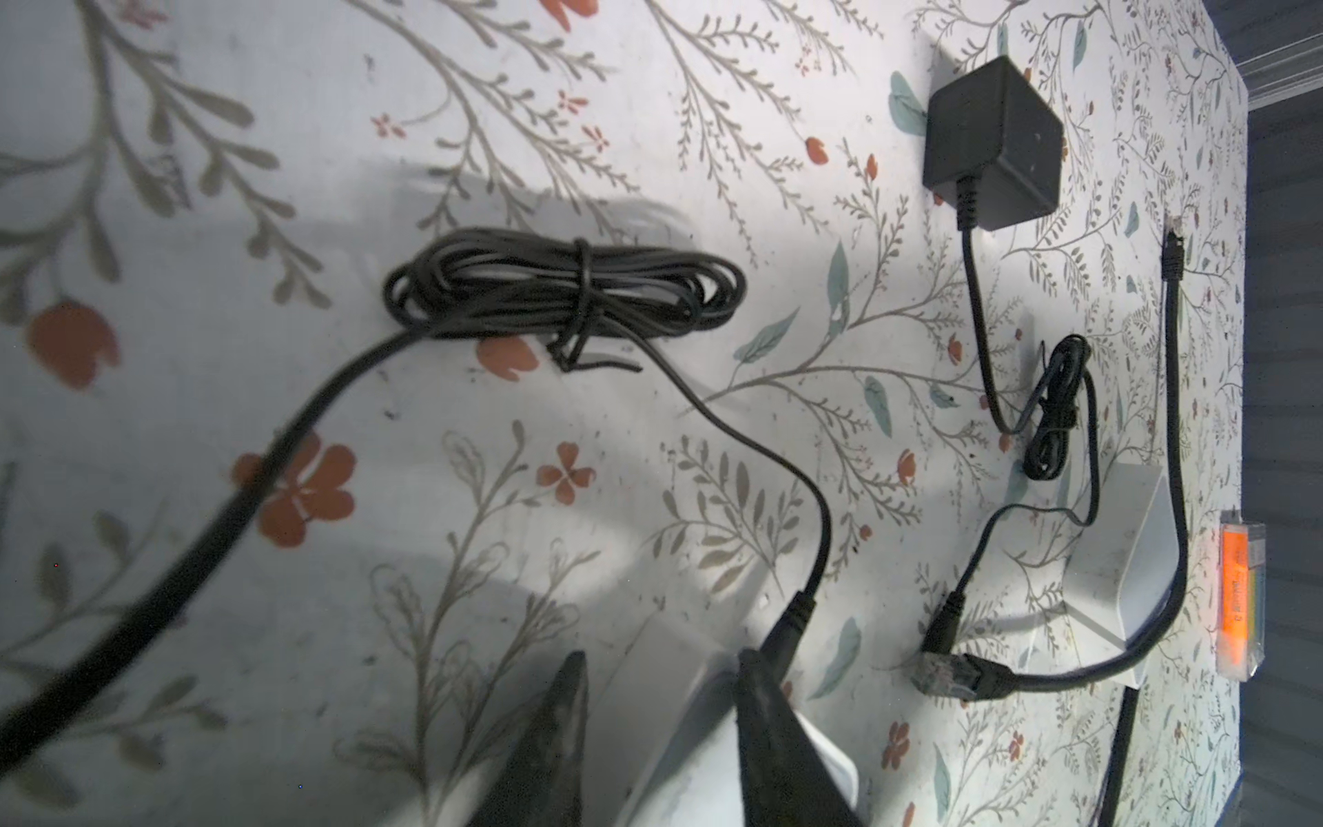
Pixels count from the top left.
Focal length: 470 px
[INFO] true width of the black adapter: 2.0 inches.
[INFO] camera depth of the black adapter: 6.0 inches.
